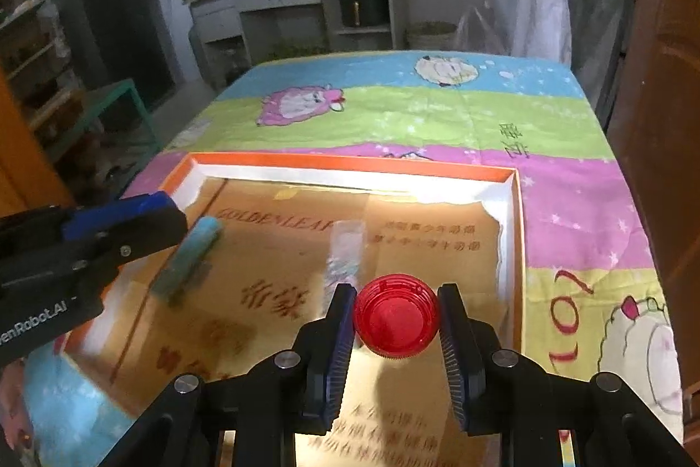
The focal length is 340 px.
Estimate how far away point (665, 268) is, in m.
0.515
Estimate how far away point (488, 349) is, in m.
0.080
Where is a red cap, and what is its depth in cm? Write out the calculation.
Location: (396, 315)
Endpoints: (396, 273), (396, 359)
Span in the image = 359 - 273 = 86 px
Physical span ≈ 3.0 cm
Distance = focal length · physical span / span in the image = 340 · 3.0 / 86 = 11.9 cm
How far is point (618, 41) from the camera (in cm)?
81.2
